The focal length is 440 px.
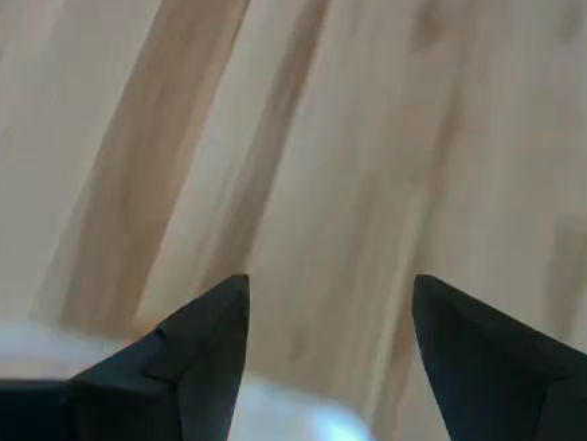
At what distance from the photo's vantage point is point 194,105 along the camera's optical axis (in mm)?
235

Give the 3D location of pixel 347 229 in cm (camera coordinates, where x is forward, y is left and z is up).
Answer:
(24.6, -3.0, -0.5)

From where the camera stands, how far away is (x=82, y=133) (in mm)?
219

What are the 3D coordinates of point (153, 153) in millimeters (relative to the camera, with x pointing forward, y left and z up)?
(226, 72, 34)

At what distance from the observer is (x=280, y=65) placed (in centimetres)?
25.1

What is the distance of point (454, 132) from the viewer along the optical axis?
273mm

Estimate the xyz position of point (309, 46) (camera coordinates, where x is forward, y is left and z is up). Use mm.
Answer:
(257, -10, 103)

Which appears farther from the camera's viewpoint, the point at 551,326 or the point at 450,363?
the point at 551,326

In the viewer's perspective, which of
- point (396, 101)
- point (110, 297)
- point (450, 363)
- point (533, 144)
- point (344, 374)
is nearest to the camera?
point (450, 363)

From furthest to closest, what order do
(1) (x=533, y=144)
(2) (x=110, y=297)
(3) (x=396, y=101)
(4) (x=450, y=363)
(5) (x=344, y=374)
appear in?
(1) (x=533, y=144) > (3) (x=396, y=101) > (5) (x=344, y=374) > (2) (x=110, y=297) > (4) (x=450, y=363)

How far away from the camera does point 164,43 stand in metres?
0.24

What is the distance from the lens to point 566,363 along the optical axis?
6.5 centimetres

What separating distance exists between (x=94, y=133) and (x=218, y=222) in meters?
0.08

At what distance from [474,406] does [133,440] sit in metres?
0.06

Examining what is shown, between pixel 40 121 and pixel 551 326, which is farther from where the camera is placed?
pixel 551 326

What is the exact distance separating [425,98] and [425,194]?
2.41 inches

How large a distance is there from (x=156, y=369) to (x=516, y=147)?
286mm

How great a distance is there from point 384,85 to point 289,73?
60 mm

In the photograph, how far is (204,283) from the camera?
22.3 centimetres

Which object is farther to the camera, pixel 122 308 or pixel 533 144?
pixel 533 144

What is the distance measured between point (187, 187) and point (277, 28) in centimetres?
10.8

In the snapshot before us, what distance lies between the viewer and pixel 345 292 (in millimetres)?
241

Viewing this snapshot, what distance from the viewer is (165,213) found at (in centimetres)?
22.4
